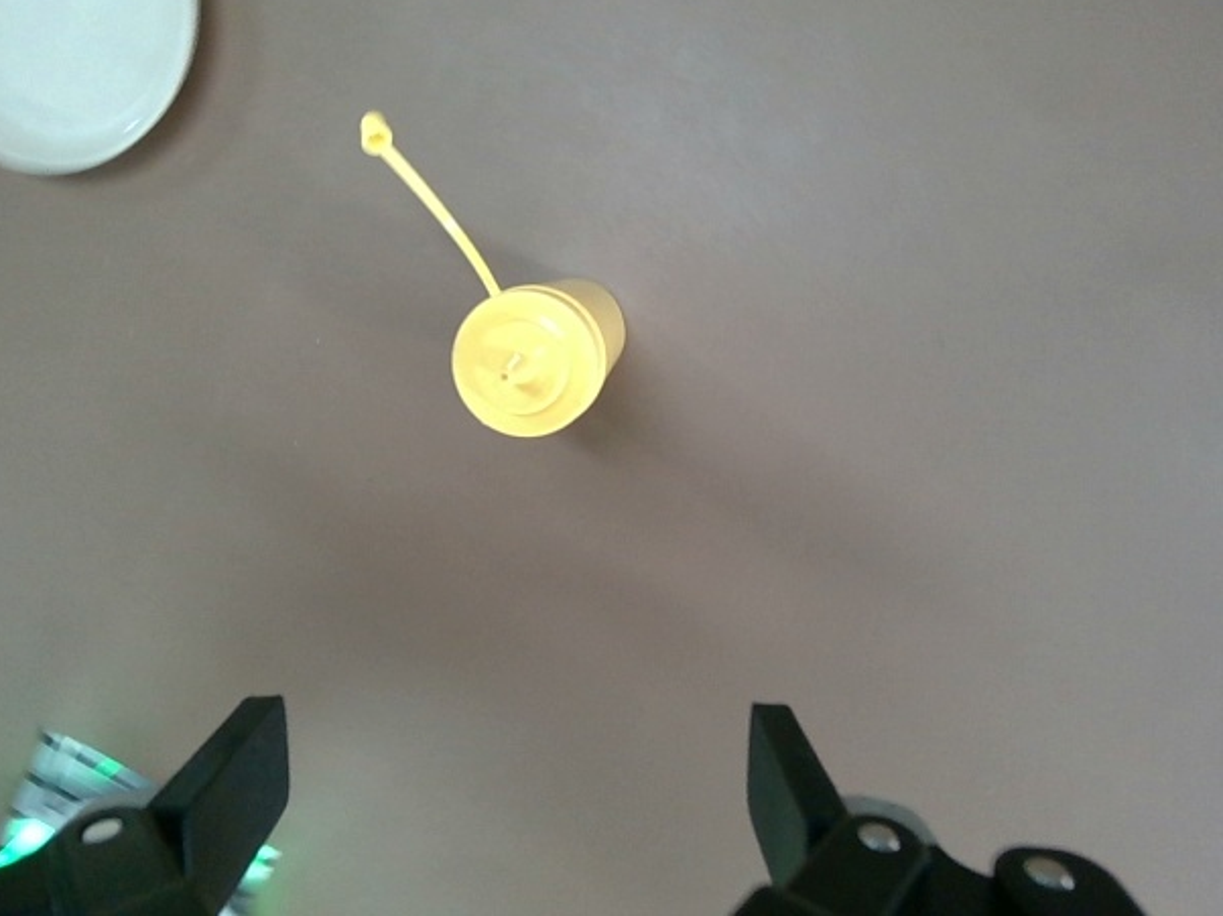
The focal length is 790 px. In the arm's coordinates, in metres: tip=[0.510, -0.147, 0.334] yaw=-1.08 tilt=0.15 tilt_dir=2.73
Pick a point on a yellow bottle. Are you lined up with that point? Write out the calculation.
Yellow bottle: pixel (533, 358)
Spot straight below the gripper: (617, 415)
Gap right in the picture ≈ -0.023 m
Gap up in the picture ≈ 0.057 m
Picture right, in the arm's axes = (cos(yaw), sin(yaw)) = (cos(-1.08), sin(-1.08)) = (0.471, -0.882)
Picture up, in the arm's axes = (-sin(yaw), cos(yaw)) = (0.882, 0.471)
Move = gap right × picture right + gap up × picture up = -0.023 × (0.471, -0.882) + 0.057 × (0.882, 0.471) = (0.039, 0.047) m
New position = tip + move = (0.510, -0.147) + (0.039, 0.047) = (0.549, -0.100) m
Length of the move = √(0.039² + 0.047²) = 0.061 m
Lined up (within 0.02 m)? 0.061 ≥ 0.02, so no
